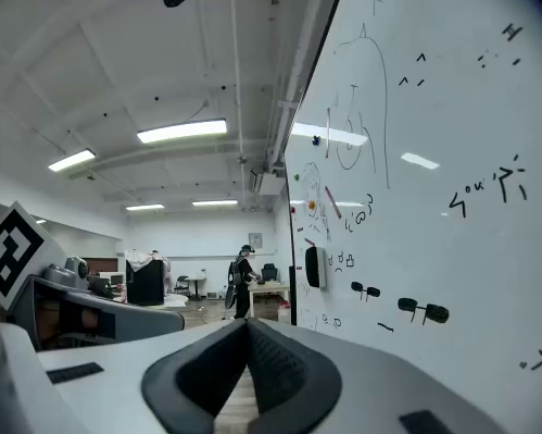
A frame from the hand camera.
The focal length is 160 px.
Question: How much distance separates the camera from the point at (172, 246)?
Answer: 460.1 cm.

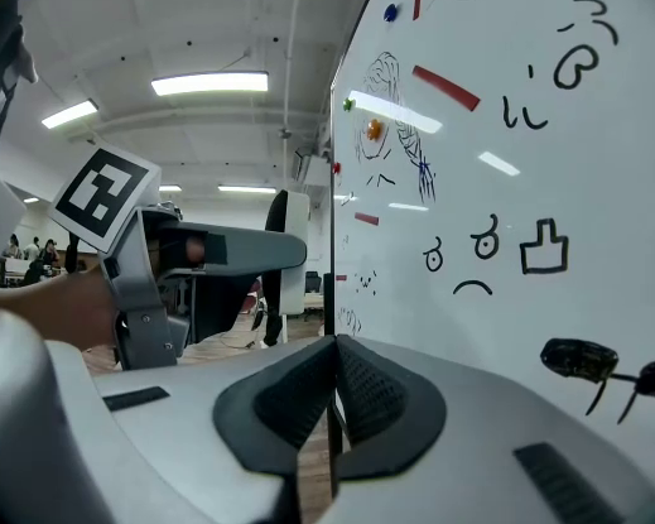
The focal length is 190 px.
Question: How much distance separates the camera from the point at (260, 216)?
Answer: 448.9 cm.

